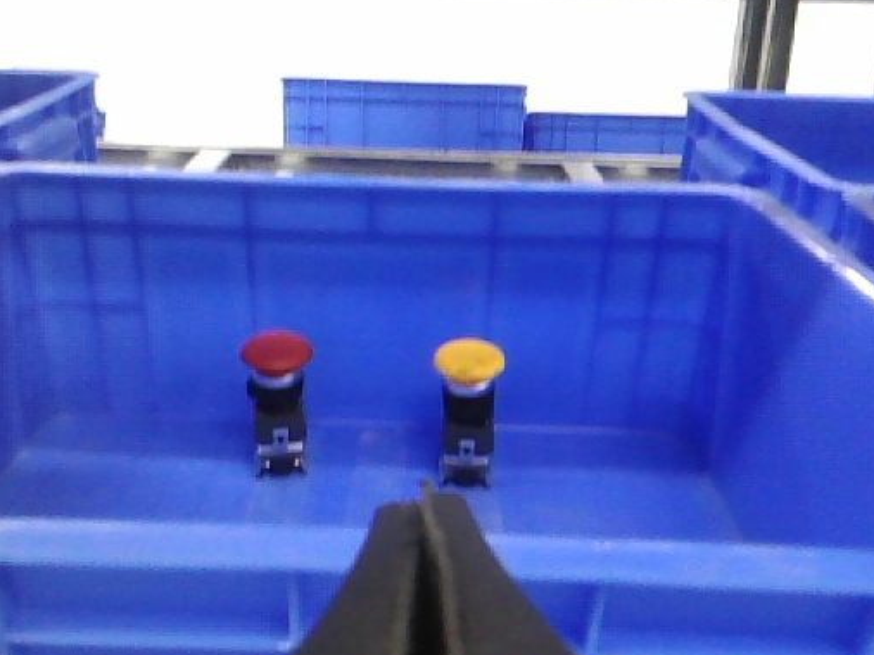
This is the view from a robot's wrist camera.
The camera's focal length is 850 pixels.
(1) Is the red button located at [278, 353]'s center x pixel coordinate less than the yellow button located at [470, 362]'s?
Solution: yes
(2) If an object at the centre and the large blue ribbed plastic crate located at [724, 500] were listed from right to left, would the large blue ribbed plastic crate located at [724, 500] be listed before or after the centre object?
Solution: before
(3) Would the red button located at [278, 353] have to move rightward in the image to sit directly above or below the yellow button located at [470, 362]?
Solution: yes
